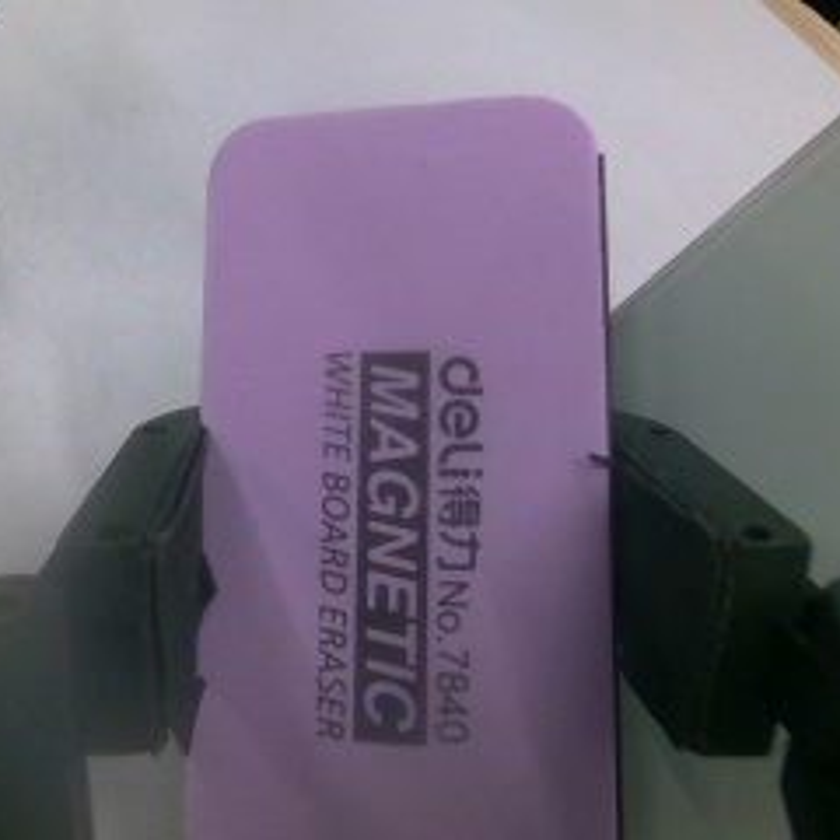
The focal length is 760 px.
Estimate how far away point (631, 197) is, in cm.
24.8
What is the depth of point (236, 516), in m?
0.08
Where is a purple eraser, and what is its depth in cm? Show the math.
Position in the image: (407, 628)
Edge pixels: (208, 469), (600, 469)
Size in pixels = 600 - 208 = 392 px
True size ~ 4.1 cm
Distance from the camera = focal length * true size / size in pixels = 760 * 4.1 / 392 = 7.9 cm
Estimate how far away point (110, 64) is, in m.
0.23
